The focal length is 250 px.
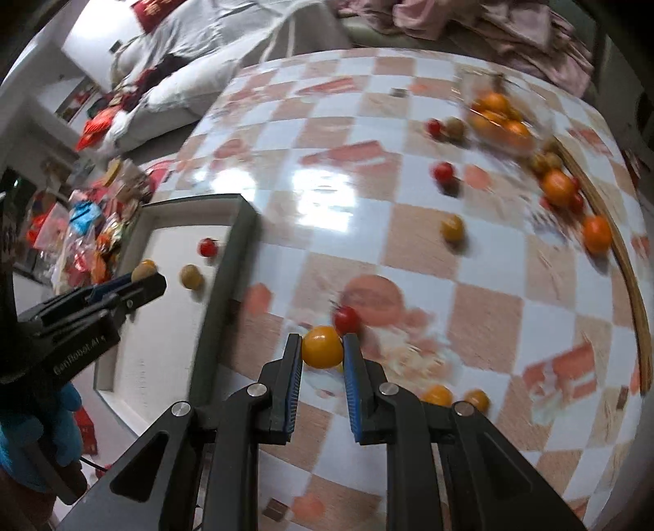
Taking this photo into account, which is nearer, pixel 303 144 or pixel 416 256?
pixel 416 256

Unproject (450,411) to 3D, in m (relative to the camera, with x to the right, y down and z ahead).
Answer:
(0.040, 0.042, 0.063)

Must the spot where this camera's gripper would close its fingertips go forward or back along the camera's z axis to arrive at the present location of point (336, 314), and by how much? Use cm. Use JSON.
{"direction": "forward", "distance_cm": 5.6}

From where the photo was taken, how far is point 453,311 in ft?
0.58

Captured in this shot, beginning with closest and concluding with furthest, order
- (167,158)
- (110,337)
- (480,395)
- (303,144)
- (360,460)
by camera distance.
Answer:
(110,337) < (480,395) < (360,460) < (303,144) < (167,158)

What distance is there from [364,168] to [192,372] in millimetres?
253

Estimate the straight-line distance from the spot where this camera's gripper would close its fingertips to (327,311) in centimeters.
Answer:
7.8

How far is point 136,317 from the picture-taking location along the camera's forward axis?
27.0cm

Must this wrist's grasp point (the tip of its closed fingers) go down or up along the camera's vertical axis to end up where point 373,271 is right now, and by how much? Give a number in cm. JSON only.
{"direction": "up", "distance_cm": 4.3}

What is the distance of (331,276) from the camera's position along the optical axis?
21.4cm

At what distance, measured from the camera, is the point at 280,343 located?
0.688 ft

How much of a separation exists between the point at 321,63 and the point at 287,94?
0.11 m

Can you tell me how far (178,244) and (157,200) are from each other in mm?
139

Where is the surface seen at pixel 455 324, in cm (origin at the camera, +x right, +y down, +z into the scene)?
(10.4, 3.5, 17.3)

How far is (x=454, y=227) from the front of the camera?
6.97 inches

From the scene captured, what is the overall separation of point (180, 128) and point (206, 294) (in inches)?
76.72

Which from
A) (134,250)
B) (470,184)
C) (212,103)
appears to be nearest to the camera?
(470,184)

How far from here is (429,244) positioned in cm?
19.7

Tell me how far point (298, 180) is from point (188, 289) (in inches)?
6.73

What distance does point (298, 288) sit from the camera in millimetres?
220

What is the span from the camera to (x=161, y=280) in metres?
0.16

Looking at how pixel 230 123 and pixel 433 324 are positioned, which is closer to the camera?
pixel 433 324

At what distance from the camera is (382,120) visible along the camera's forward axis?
253 mm

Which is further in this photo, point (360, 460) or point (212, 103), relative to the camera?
point (212, 103)

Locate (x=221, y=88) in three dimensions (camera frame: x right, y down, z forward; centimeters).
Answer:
(-48.4, -92.9, 89.4)

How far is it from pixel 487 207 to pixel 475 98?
0.519 feet

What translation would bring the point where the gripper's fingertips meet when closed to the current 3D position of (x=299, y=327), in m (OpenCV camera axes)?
(-0.019, 0.005, 0.080)
